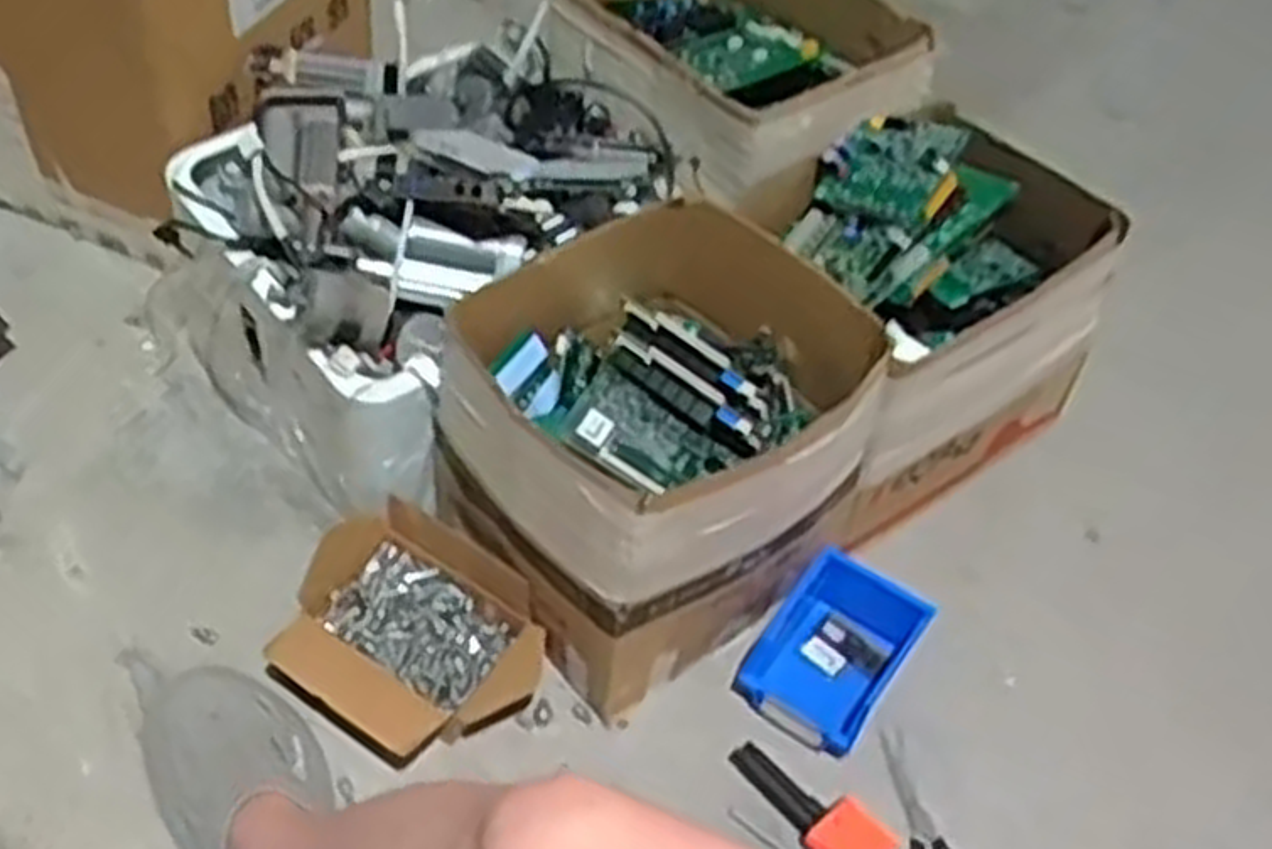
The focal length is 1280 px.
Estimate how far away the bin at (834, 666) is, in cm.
107.2
